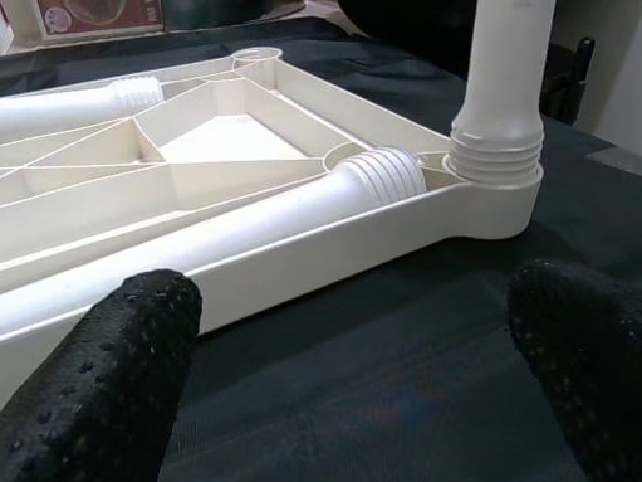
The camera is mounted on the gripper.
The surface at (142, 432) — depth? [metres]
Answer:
0.072 metres from the camera.
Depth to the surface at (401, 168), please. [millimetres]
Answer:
Close to 249 millimetres.
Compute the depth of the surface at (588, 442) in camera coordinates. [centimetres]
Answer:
Roughly 7.7 centimetres.
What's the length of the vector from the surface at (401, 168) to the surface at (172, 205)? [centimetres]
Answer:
Roughly 13.7 centimetres in a straight line.
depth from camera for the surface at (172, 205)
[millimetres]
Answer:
Somewhere near 303 millimetres.
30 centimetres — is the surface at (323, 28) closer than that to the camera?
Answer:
nope
